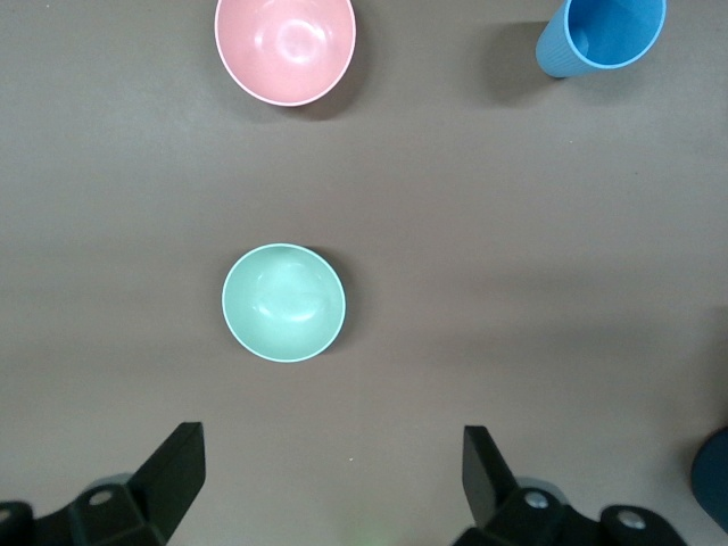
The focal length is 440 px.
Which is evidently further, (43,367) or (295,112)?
(43,367)

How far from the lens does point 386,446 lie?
576 mm

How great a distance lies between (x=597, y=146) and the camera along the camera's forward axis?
485 mm

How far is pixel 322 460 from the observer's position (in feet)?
1.91

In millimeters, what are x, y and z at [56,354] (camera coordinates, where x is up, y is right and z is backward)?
(-102, -397, -557)

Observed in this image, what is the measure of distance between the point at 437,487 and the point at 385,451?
0.09 metres

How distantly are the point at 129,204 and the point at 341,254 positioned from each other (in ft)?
0.84

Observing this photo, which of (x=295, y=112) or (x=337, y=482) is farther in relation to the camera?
(x=337, y=482)

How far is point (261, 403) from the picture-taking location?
0.57 m

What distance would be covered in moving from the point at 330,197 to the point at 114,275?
28.2cm

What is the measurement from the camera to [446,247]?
51.5 centimetres

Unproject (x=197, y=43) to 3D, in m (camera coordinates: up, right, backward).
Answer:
(0.250, -0.183, -0.472)

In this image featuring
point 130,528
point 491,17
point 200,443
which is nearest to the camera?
point 130,528

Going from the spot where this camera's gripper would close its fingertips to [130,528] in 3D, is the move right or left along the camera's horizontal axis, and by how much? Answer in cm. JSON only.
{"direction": "left", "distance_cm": 3.8}

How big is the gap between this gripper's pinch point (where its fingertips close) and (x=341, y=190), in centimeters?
37.4

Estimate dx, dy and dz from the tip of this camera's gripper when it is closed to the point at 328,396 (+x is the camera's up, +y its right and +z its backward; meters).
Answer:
(-0.096, -0.039, -0.399)

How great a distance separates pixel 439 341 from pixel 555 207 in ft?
0.68

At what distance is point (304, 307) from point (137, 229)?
219 millimetres

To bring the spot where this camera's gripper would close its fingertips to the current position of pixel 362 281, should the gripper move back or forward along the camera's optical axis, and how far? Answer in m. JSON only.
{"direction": "forward", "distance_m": 0.364}

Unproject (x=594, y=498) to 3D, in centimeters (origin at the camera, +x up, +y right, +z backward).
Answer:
(-30.2, 30.6, -58.7)

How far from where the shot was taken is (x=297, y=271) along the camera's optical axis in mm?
523

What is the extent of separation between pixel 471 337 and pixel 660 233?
24.8 centimetres

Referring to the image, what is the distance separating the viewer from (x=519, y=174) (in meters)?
0.49

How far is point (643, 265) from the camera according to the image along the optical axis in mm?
513

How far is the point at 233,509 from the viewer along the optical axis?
60.5 cm

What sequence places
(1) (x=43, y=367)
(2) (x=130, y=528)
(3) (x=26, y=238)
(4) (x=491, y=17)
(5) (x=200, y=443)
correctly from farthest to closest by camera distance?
(1) (x=43, y=367), (3) (x=26, y=238), (4) (x=491, y=17), (5) (x=200, y=443), (2) (x=130, y=528)

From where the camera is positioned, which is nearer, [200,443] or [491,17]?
[200,443]
